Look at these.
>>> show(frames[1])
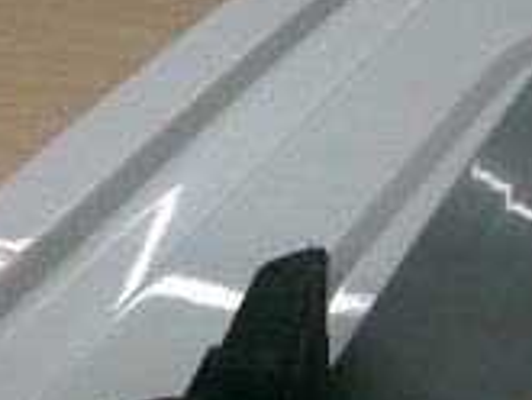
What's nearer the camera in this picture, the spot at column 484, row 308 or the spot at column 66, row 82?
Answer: spot at column 484, row 308
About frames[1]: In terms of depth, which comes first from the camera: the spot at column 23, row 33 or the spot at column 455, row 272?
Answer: spot at column 455, row 272
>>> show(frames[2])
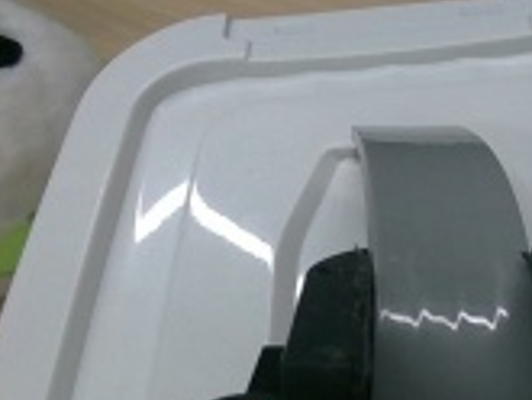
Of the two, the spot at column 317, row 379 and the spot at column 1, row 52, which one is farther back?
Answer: spot at column 1, row 52
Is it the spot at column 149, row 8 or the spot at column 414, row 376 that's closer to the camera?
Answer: spot at column 414, row 376
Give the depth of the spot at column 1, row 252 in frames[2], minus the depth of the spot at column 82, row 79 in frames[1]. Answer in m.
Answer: -0.067
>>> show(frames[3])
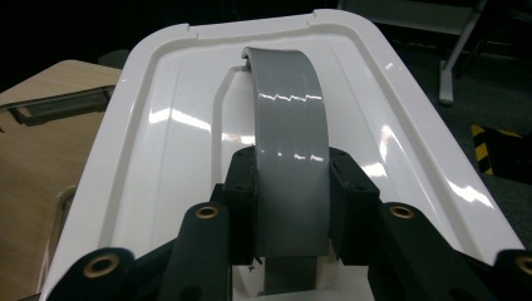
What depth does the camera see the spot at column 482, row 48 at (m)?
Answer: 1.898
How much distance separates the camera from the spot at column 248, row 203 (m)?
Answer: 0.071
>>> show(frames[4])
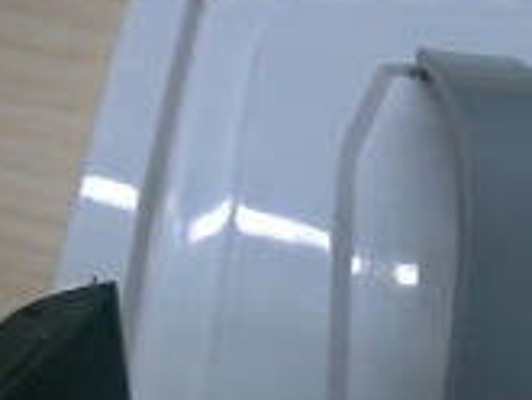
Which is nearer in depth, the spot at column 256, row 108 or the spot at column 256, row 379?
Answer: spot at column 256, row 379
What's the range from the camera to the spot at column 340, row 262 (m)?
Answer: 0.160
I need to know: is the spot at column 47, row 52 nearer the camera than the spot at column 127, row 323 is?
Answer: nope
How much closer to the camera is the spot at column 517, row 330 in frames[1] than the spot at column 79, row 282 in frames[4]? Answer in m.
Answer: 0.082
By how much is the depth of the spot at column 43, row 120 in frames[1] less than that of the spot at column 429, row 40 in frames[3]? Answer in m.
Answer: 1.667
